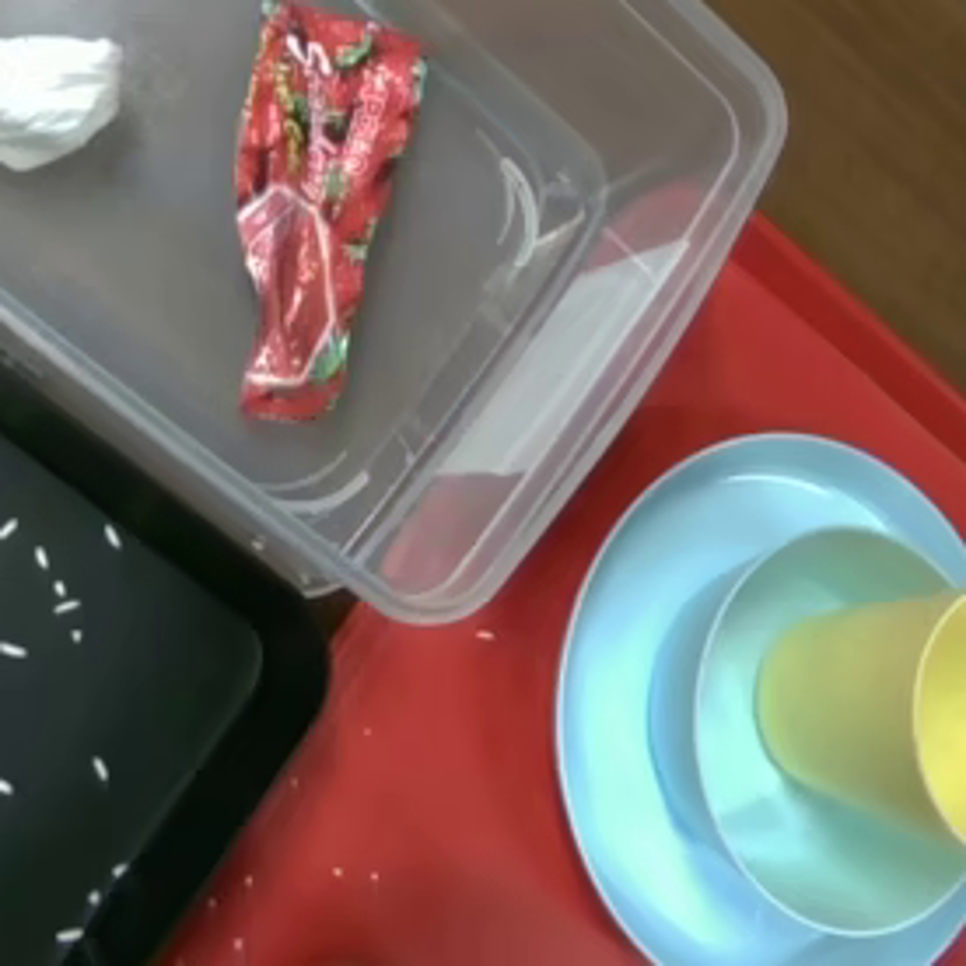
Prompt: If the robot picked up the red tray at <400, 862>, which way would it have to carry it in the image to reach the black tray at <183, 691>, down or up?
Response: up

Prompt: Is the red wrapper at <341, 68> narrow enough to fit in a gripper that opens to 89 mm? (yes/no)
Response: yes

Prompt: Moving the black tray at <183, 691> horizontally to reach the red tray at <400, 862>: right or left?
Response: right

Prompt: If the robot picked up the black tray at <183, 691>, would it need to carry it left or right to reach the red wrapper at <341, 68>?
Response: right

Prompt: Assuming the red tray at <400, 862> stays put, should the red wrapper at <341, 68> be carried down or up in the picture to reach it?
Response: down

